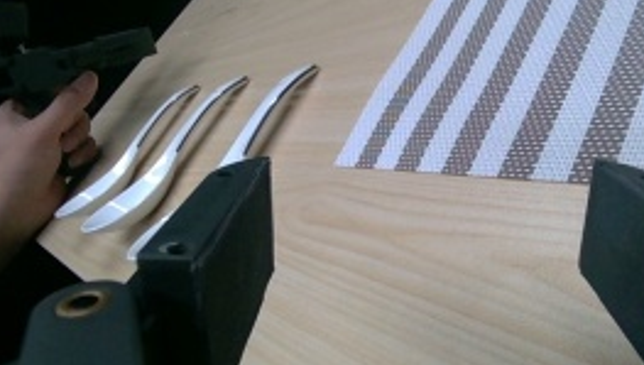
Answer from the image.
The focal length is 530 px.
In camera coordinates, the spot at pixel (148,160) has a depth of 395 mm.
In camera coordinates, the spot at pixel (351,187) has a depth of 205 mm.
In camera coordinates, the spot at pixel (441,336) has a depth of 138 mm.
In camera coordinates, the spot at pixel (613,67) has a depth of 149 mm.
